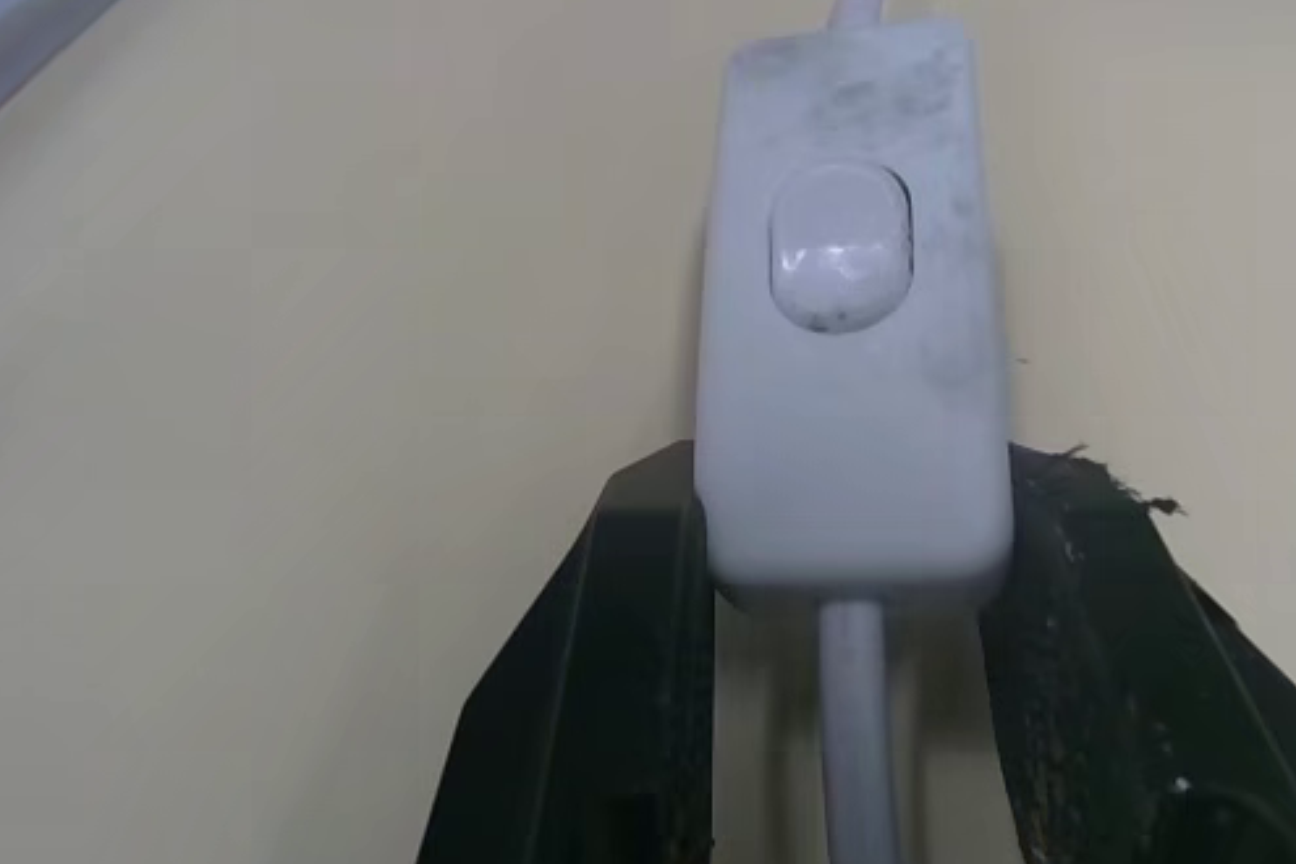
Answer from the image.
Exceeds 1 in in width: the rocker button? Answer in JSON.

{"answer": false}

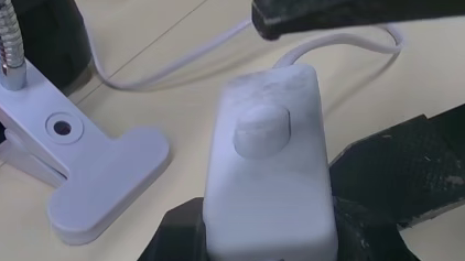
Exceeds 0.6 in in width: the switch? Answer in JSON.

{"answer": true}

